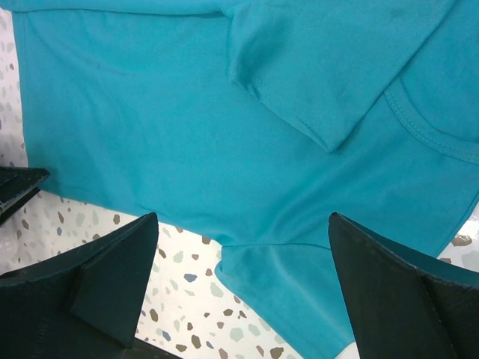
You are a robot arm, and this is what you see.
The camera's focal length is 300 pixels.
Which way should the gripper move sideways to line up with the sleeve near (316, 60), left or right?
right
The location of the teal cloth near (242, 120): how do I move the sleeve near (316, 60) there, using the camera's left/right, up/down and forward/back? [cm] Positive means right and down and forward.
(-6.3, 4.1, 4.3)
